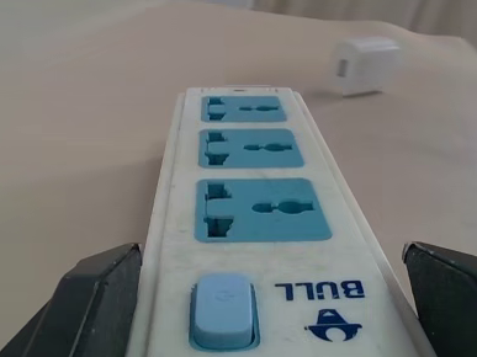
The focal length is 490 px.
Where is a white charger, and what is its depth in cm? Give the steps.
Pixel: (366, 62)
Endpoints: (362, 37), (362, 94)
Span in pixels = 94 - 37 = 57 px
True span ≈ 3.8 cm
Distance from the camera = focal length * true span / span in pixels = 490 * 3.8 / 57 = 32.7 cm
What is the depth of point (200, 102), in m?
0.213
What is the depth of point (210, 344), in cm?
8.7
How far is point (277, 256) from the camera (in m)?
0.114
